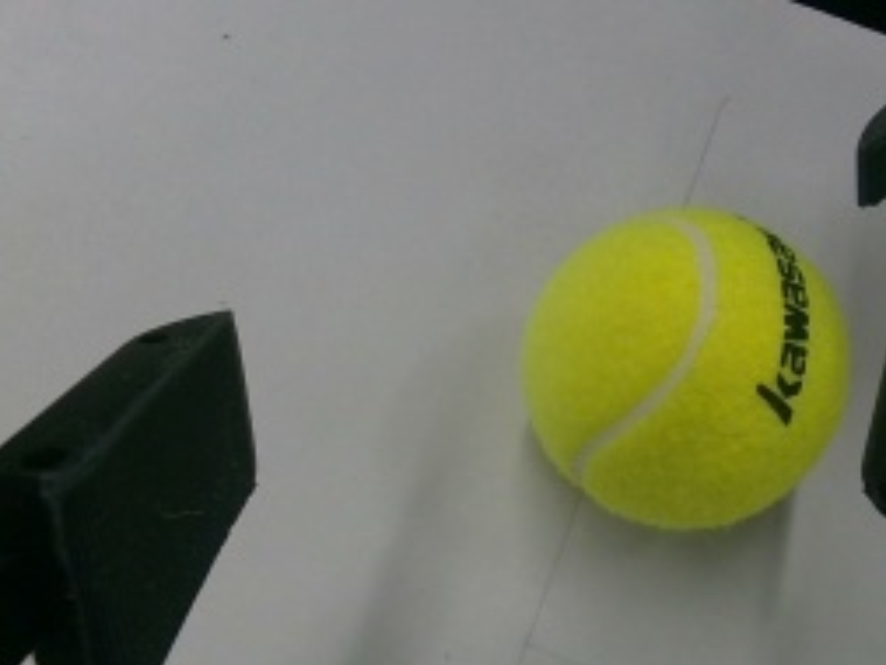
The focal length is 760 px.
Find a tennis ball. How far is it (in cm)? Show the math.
Pixel: (684, 344)
Edge pixels: (523, 369), (845, 369)
Size in pixels = 845 - 523 = 322 px
True size: about 6.1 cm
Depth = focal length * true size / size in pixels = 760 * 6.1 / 322 = 14.4 cm
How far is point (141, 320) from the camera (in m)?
0.187
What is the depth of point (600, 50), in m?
0.252
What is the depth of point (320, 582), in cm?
16.7
